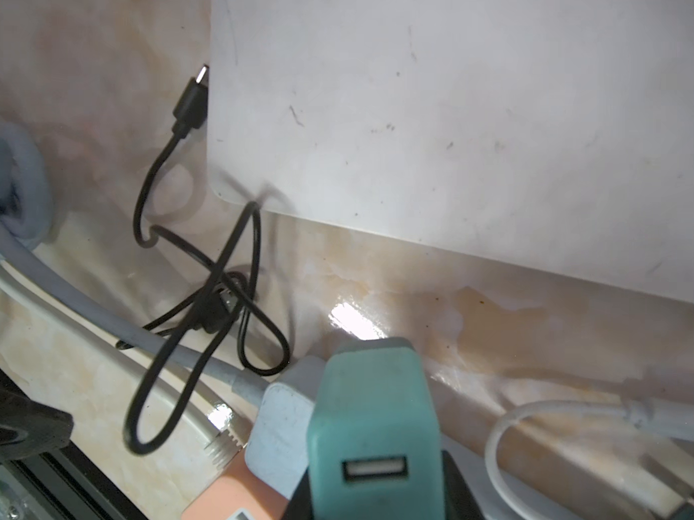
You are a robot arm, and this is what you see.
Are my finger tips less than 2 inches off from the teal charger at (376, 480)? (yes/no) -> yes
